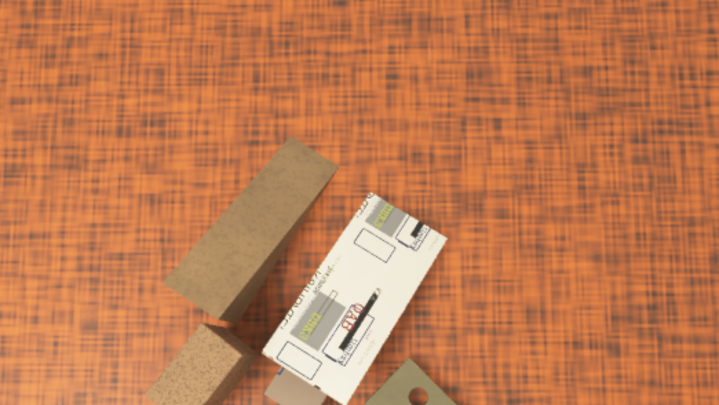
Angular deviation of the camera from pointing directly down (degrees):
10
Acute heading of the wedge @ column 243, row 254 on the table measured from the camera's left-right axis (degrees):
57
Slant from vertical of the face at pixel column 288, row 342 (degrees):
71
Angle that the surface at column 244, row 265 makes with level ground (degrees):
29
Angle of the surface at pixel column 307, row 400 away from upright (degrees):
90
